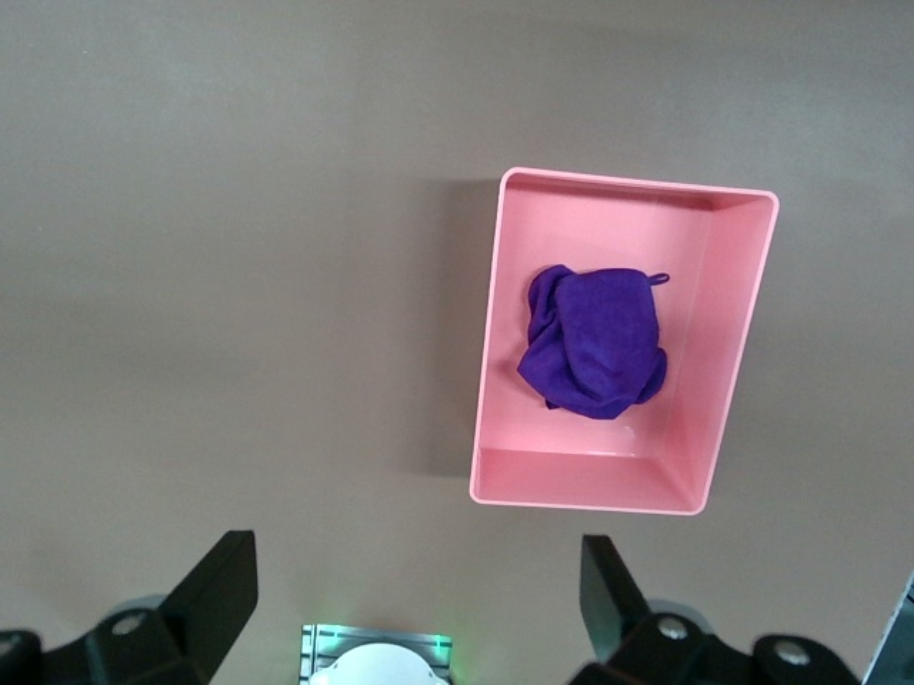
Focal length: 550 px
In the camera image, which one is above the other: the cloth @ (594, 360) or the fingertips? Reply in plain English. The cloth @ (594, 360) appears above the fingertips in the camera image.
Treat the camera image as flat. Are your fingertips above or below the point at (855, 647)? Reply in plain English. The fingertips appear above the point at (855, 647) in the camera image.
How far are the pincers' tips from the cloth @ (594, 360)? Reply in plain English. roughly 43.4 cm
